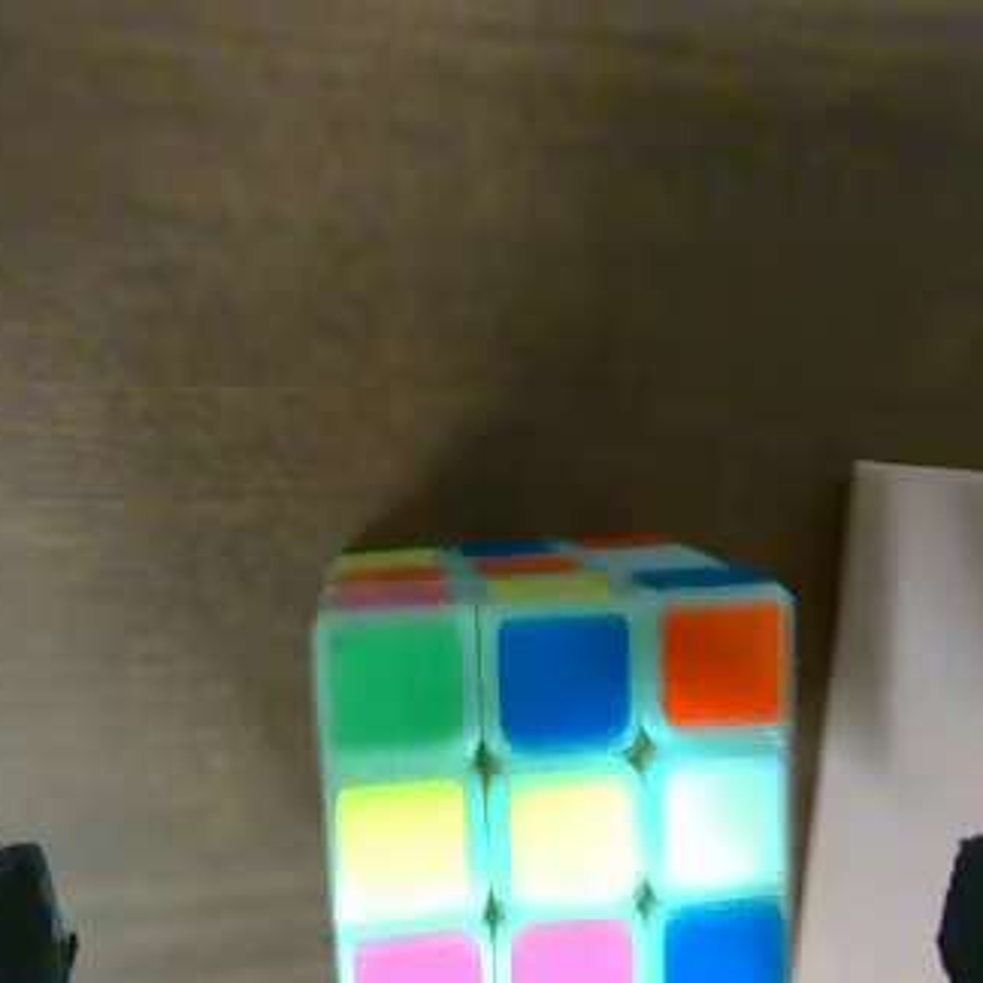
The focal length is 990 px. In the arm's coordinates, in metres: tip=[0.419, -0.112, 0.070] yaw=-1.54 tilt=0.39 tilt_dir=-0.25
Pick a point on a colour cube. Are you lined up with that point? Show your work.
Colour cube: pixel (555, 676)
Spot straight below the gripper: (487, 818)
Gap right in the picture ≈ 0.008 m
Gap up in the picture ≈ 0.017 m
Picture right, in the arm's axes = (cos(yaw), sin(yaw)) = (cos(-1.54), sin(-1.54)) = (0.031, -1.000)
Picture up, in the arm's axes = (-sin(yaw), cos(yaw)) = (1.000, 0.031)
Move = gap right × picture right + gap up × picture up = 0.008 × (0.031, -1.000) + 0.017 × (1.000, 0.031) = (0.017, -0.007) m
Target = tip + move = (0.419, -0.112) + (0.017, -0.007) = (0.436, -0.119) m
Distance to move = √(0.017² + (-0.007)²) = 0.018 m
Lined up (within 0.02 m)? 0.018 < 0.02, so yes
